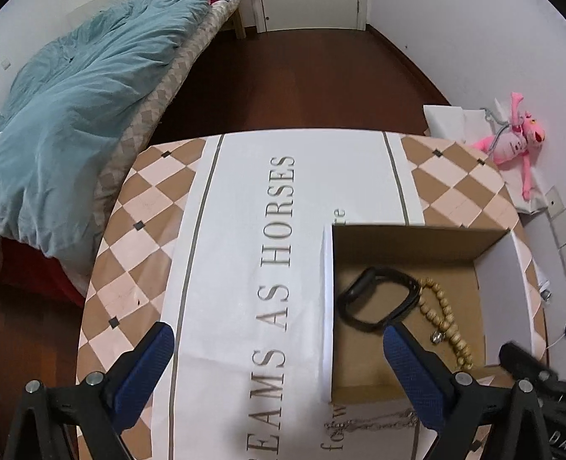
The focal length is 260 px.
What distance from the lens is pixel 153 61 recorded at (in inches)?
16.60

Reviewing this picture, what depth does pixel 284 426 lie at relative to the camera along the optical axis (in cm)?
16.9

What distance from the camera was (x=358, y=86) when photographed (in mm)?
1163

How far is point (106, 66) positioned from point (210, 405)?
1.862 ft

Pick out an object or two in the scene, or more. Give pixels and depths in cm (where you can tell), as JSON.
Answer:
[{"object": "wooden bead bracelet", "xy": [445, 321]}, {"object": "teal duvet", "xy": [57, 132]}, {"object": "open cardboard box", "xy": [497, 295]}, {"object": "table cloth", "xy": [233, 259], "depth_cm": 24.9}, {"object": "thinner chain", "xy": [376, 423]}, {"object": "black smartwatch", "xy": [378, 299], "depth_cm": 21.6}]

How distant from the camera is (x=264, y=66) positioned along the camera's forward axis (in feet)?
4.399

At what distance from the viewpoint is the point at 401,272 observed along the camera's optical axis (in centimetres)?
22.4

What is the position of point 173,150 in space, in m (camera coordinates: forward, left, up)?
(0.339, 0.159, 0.119)

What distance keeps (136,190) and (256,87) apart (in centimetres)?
113.7

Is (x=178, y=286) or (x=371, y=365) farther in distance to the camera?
(x=178, y=286)

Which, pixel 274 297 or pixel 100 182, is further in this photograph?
pixel 100 182

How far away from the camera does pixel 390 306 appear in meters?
0.211

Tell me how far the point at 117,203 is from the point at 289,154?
0.793ft

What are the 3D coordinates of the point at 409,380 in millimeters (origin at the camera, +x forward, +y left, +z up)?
(76, -48, -55)

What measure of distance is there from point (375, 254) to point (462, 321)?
11.9 centimetres

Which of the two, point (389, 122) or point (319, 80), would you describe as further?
point (319, 80)

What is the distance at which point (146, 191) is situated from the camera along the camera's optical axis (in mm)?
305

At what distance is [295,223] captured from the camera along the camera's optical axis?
0.263 metres
